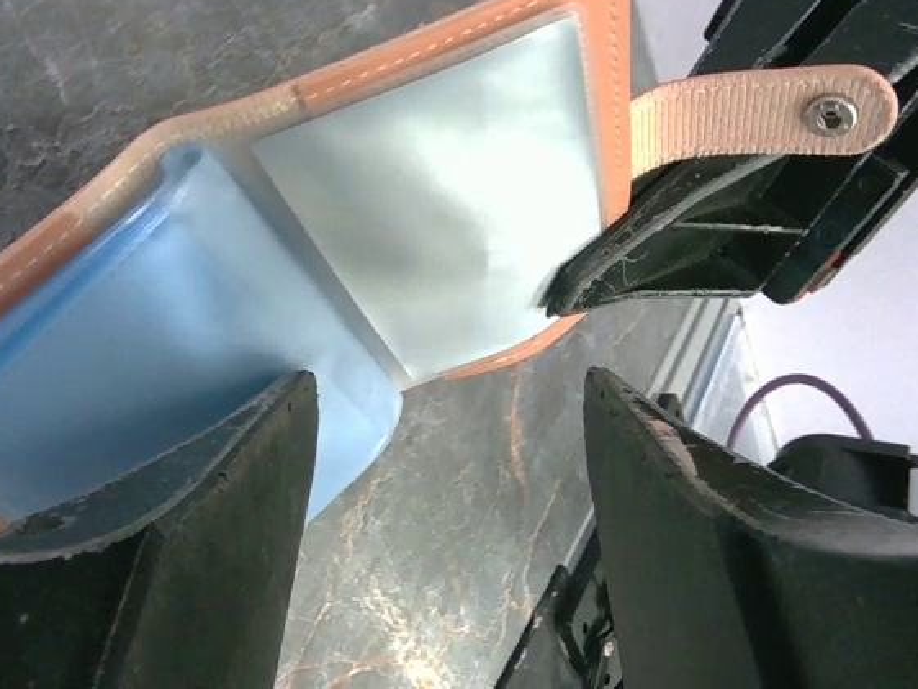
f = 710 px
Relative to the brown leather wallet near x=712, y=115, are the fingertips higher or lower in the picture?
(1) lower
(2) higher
1
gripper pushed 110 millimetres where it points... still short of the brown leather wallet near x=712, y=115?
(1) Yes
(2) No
2
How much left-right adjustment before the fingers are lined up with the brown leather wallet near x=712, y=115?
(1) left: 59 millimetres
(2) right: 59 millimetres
2
